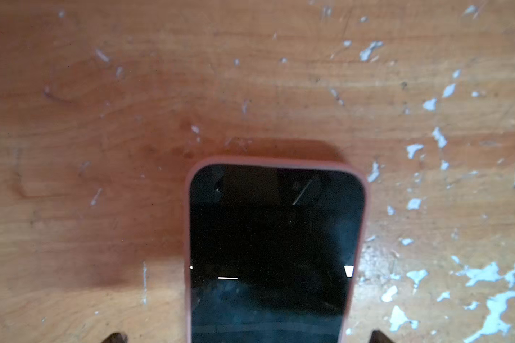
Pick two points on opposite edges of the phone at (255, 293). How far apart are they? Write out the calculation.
Real span ≈ 7.6 cm
Opposite edges: (185, 293), (352, 294)
Apparent span = √((352 − 185)² + (294 − 293)²) = 167 px
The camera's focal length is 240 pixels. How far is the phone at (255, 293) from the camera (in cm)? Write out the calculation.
Distance from the camera = focal length × real span / apparent span = 240 × 7.6 / 167 = 10.9 cm
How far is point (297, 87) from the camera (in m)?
0.096
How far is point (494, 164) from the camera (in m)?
0.105
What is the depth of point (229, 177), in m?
0.096
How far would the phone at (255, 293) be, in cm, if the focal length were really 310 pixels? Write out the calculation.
Distance from the camera = focal length × real span / apparent span = 310 × 7.6 / 167 = 14.1 cm
